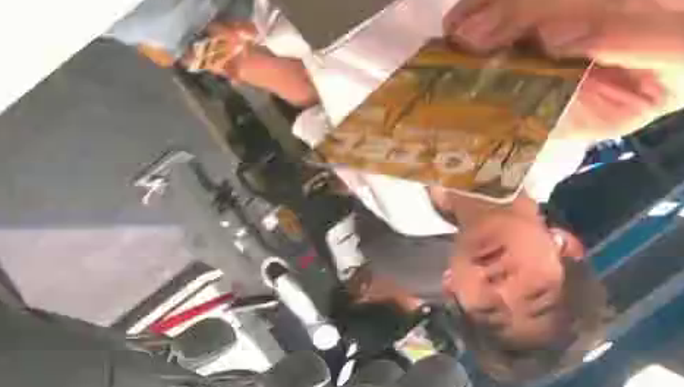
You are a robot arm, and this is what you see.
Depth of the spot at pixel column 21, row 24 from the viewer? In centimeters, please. around 52.3 cm
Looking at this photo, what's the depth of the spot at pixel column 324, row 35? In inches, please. around 12.1 in
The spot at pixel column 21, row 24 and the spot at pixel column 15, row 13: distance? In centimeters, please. around 1.7 cm
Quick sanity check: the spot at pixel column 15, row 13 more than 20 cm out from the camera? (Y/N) Y
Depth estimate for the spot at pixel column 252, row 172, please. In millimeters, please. around 2196 mm
